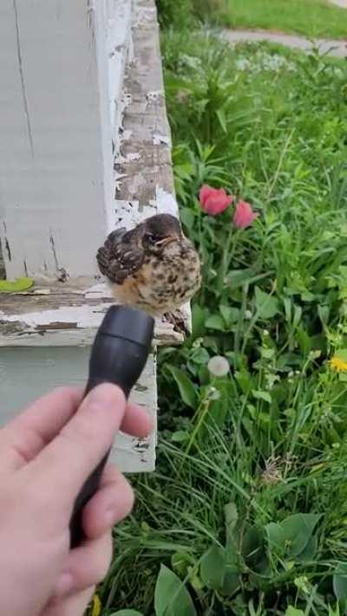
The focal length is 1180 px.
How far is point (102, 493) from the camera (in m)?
0.67
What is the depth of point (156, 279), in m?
0.93
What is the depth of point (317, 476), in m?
1.17
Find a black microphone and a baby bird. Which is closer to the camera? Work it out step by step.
Black microphone: pixel (117, 370), depth ≈ 64.2 cm
Baby bird: pixel (151, 265), depth ≈ 93.2 cm
Depths: 64.2 < 93.2
Answer: black microphone
